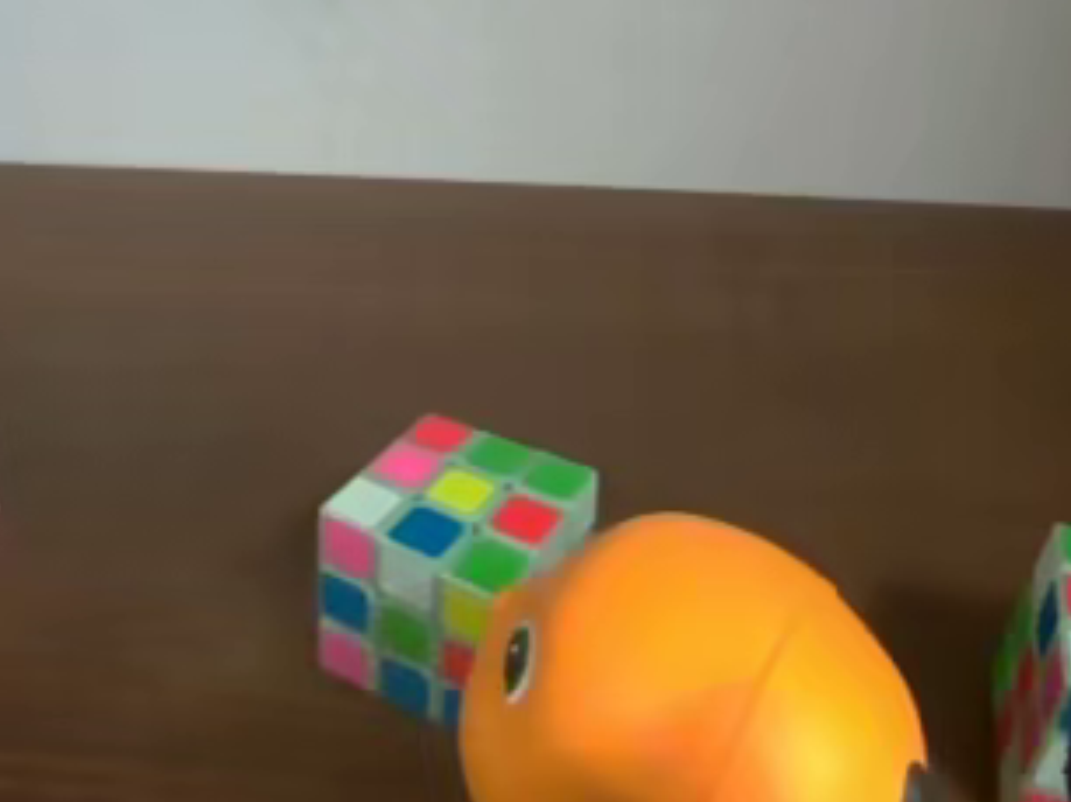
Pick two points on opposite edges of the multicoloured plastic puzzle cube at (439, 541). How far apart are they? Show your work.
Actual span ≈ 7.9 cm
Edge pixels: (343, 677), (509, 443)
Span in the image = √((509 - 343)² + (677 - 443)²) = 287 px
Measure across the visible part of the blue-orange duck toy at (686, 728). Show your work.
Actual span ≈ 6.2 cm
Edge pixels: (463, 728), (918, 728)
Span in the image = 918 - 463 = 455 px
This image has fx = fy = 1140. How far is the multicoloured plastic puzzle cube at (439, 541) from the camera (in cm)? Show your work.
Depth = focal length × actual span / span in the image = 1140 × 7.9 / 287 = 31.4 cm
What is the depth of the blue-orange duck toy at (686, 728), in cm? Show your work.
Depth = focal length × actual span / span in the image = 1140 × 6.2 / 455 = 15.5 cm
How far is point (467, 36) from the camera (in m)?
0.60
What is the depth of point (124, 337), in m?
0.47
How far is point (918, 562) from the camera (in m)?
0.37
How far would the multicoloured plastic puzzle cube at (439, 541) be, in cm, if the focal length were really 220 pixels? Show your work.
Depth = focal length × actual span / span in the image = 220 × 7.9 / 287 = 6.1 cm
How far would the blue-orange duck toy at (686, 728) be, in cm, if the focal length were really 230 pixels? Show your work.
Depth = focal length × actual span / span in the image = 230 × 6.2 / 455 = 3.1 cm
